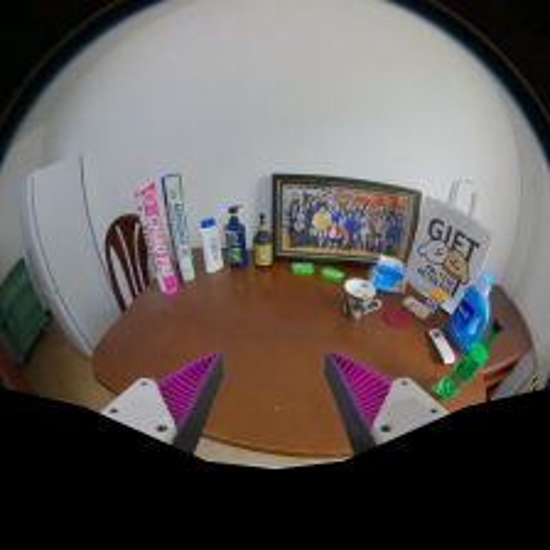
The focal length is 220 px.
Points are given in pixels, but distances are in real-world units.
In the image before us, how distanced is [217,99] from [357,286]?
0.900 meters

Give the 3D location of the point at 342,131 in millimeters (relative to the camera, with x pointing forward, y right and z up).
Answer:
(662, 258, 550)

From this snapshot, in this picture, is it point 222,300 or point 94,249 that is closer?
point 222,300

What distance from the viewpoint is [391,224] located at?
776 mm

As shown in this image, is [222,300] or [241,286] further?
[241,286]

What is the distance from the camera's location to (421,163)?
0.654 m

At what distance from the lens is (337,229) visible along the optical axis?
818mm

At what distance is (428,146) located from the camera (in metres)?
0.600

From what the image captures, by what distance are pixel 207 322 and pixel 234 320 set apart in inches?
3.20

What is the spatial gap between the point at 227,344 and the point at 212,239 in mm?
407

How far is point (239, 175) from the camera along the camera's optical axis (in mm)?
814

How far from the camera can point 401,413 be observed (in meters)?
0.065

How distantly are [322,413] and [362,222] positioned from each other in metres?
0.698

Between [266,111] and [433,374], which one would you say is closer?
[433,374]

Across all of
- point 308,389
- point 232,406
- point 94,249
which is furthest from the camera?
point 94,249

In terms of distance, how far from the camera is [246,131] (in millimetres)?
710

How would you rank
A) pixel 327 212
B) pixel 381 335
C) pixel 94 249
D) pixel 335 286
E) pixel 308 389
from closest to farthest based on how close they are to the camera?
1. pixel 308 389
2. pixel 381 335
3. pixel 335 286
4. pixel 327 212
5. pixel 94 249

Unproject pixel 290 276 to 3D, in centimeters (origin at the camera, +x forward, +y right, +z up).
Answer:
(80.3, 5.8, -0.7)

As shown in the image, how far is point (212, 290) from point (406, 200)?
84.3cm

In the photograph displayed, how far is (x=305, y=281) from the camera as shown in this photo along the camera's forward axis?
77.7cm

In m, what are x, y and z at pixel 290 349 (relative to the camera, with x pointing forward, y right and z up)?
(0.519, 0.039, -0.191)

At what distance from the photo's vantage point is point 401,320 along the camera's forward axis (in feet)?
1.915

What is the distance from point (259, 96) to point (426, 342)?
1.042m
